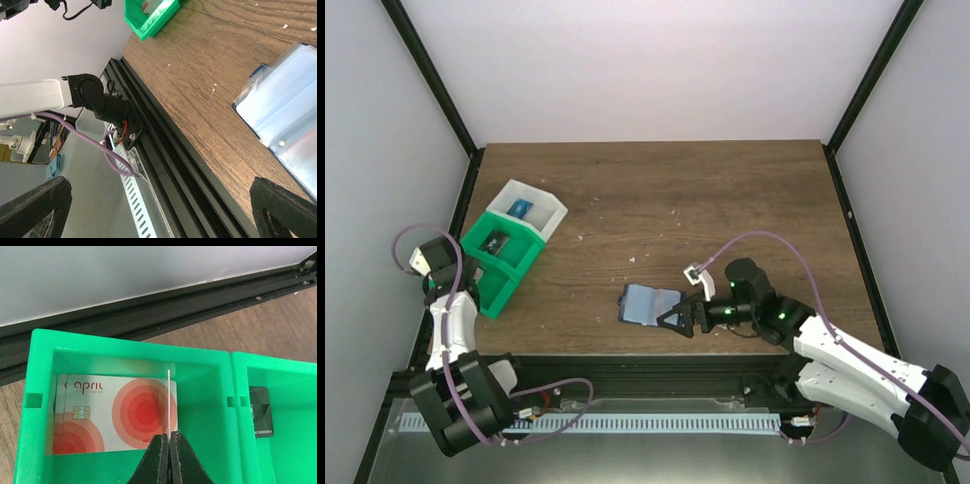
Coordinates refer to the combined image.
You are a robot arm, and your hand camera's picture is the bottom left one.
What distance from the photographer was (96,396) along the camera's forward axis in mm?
162

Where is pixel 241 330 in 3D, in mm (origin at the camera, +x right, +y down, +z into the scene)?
(104, -44, 273)

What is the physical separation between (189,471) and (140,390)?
0.12 meters

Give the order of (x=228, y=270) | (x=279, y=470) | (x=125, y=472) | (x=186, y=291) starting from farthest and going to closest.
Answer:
(x=228, y=270) → (x=186, y=291) → (x=279, y=470) → (x=125, y=472)

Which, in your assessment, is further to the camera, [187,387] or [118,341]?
[187,387]

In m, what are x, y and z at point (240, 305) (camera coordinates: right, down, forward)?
(0.120, -0.087, 0.316)

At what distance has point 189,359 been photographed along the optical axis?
0.456 ft

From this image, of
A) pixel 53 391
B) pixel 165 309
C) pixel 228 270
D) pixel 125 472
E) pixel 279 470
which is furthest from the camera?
pixel 228 270

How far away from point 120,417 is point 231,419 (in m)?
0.08

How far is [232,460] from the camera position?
13.2cm

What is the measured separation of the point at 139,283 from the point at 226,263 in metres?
0.14

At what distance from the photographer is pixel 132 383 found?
6.83 inches

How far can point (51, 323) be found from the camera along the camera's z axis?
23.4 cm

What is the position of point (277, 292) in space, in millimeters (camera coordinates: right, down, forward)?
(201, -122, 362)

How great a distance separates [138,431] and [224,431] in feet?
0.21

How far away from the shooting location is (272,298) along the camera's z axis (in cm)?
34.5

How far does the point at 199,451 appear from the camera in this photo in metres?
0.16

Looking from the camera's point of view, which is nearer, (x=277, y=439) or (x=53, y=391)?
(x=53, y=391)

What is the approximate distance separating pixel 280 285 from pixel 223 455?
1.152 feet

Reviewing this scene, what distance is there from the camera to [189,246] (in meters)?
0.23

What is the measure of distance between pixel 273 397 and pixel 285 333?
118 millimetres

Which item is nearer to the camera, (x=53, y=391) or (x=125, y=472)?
(x=53, y=391)

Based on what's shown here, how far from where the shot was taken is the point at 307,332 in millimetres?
327
